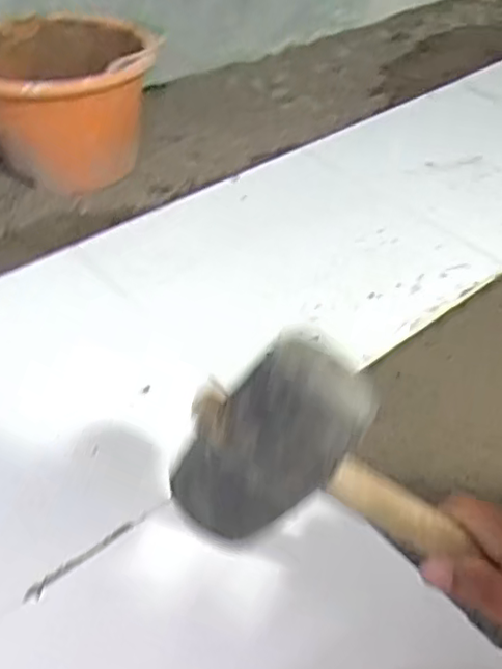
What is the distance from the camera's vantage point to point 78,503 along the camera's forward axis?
1.999 ft

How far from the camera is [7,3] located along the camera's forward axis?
1057mm

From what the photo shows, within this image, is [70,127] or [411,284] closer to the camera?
[411,284]

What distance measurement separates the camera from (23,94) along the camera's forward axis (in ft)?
3.024

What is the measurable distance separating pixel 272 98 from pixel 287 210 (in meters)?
0.540

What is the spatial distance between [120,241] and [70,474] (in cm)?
34.1

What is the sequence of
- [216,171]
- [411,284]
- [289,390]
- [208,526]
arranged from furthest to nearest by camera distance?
[216,171]
[411,284]
[208,526]
[289,390]

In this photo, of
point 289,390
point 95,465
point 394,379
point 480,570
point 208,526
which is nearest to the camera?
point 289,390

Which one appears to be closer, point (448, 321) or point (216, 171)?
point (448, 321)

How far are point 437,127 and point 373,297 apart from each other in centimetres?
53.6

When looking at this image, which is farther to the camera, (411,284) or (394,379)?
(411,284)

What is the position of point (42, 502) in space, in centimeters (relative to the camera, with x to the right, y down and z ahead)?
(-19.1, 15.4, 61.5)

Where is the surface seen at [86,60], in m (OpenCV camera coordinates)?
(-0.278, -0.463, 1.146)

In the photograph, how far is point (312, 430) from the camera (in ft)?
1.025

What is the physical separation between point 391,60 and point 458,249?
2.862 ft

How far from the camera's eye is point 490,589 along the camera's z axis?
379mm

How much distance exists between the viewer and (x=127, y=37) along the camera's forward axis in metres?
1.098

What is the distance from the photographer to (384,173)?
107.8cm

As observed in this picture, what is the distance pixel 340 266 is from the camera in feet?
2.735

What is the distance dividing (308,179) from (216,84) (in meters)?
0.424

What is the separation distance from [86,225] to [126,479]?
481 mm

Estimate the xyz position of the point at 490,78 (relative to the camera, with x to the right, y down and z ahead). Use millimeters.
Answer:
(472, -505, 1300)

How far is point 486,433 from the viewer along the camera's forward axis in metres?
0.667
